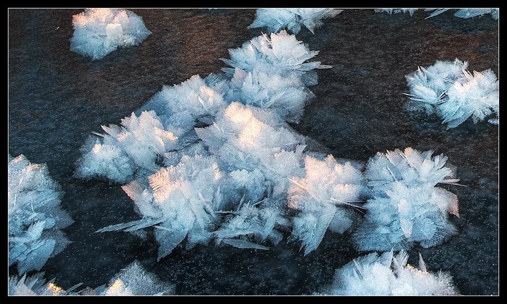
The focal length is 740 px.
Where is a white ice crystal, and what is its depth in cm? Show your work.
Pixel: (390, 277)
Edges: (334, 275), (452, 280)
Apparent size = √((452 − 334)² + (280 − 275)²) = 118 px
Actual size ≈ 5.5 cm
Depth = focal length × actual size ÷ apparent size = 740 × 5.5 ÷ 118 = 34.5 cm
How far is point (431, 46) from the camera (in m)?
0.489
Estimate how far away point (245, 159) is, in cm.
39.9
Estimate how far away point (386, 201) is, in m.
0.374
